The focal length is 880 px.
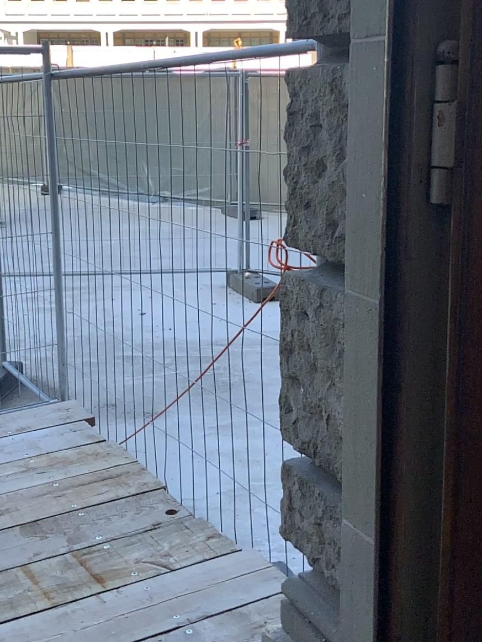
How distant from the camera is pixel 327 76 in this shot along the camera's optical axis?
6.20 feet

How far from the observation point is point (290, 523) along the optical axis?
2300 mm

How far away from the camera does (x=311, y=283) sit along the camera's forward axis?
2.10m

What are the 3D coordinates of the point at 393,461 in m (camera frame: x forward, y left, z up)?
(1.41, -0.24, -0.22)

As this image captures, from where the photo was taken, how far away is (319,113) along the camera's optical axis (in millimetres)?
1959

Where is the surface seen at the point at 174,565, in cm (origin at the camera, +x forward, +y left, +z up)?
(303, 22, -81)

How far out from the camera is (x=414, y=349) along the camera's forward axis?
1.36 m

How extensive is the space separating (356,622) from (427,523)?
2.11ft

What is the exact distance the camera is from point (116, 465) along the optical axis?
3.70m

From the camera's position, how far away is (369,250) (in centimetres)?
167

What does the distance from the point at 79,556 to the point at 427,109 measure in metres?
2.26

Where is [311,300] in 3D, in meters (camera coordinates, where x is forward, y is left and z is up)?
(2.09, -0.17, 0.05)

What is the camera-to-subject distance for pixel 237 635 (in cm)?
265

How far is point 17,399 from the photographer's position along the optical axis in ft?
15.2

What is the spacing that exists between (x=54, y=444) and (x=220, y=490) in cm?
80
